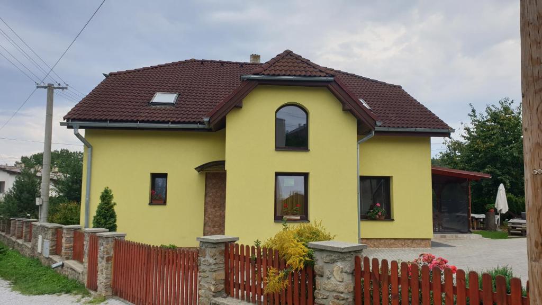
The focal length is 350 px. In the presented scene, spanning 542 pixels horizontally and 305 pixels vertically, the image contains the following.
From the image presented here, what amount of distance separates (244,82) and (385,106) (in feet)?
20.2

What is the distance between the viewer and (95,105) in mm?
11789

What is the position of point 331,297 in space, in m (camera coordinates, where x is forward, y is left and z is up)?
(4.23, -0.73, -1.75)

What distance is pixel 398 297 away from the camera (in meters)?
3.80

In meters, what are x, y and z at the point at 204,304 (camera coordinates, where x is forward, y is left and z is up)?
(5.56, 1.06, -2.42)

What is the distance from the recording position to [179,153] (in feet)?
38.5

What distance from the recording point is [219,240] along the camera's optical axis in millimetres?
5559

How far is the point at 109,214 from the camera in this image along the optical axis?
10812 millimetres

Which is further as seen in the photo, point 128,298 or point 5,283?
point 5,283

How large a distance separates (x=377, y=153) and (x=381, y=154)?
17 centimetres

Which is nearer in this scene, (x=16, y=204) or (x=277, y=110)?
(x=277, y=110)

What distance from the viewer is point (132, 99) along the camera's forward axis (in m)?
12.5

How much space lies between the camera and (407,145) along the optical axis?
1218 cm

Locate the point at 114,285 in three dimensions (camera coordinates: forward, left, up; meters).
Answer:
(7.74, 3.46, -2.93)

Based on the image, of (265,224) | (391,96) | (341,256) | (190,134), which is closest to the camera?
(341,256)

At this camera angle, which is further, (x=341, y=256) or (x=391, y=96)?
(x=391, y=96)

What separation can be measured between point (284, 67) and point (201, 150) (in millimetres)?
4003

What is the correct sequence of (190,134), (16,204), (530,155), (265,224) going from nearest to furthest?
(530,155)
(265,224)
(190,134)
(16,204)

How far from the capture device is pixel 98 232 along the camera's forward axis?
8.39 m

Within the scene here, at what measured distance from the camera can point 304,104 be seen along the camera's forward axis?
406 inches

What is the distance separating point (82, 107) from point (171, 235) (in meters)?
5.19

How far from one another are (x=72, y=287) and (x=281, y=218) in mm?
5649

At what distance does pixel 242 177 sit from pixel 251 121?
1.64 meters
